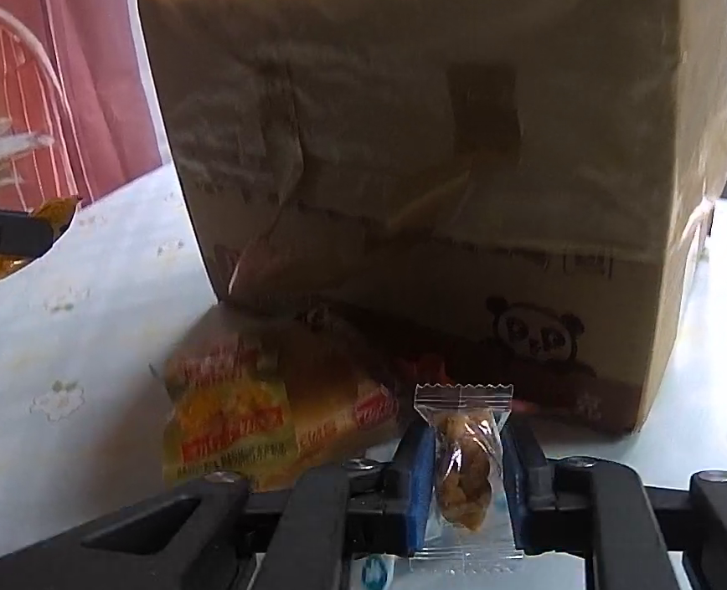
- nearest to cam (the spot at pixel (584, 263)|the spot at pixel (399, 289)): the spot at pixel (584, 263)
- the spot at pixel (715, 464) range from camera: 24cm
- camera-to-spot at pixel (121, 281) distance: 49cm
